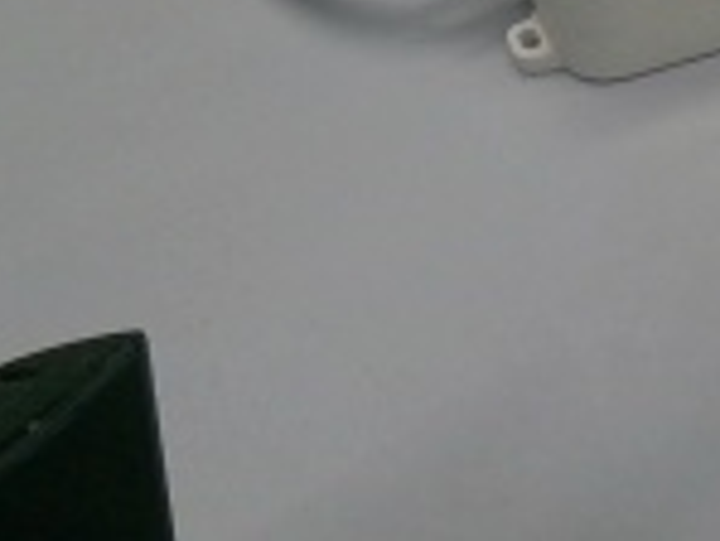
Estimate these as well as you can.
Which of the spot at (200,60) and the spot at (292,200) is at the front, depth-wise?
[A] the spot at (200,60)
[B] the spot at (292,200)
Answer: B
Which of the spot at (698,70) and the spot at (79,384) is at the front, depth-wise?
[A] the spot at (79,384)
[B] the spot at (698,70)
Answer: A
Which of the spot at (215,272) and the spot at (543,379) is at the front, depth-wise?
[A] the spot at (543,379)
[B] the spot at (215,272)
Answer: A
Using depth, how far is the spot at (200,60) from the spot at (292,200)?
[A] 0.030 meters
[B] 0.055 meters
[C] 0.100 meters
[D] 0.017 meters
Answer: B
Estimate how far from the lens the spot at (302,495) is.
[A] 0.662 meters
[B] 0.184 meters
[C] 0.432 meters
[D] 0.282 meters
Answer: B
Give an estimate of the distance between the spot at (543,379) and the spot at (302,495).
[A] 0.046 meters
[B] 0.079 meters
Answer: A
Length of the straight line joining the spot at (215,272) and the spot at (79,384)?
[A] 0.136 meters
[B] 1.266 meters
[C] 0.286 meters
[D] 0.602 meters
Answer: A
